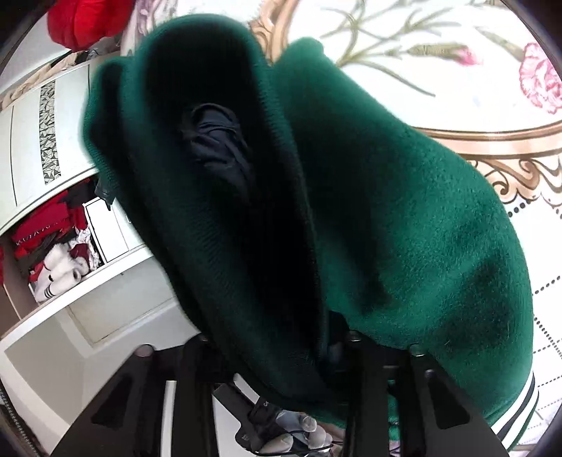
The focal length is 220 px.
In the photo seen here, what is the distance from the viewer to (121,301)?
6.195 feet

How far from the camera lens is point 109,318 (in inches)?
70.76
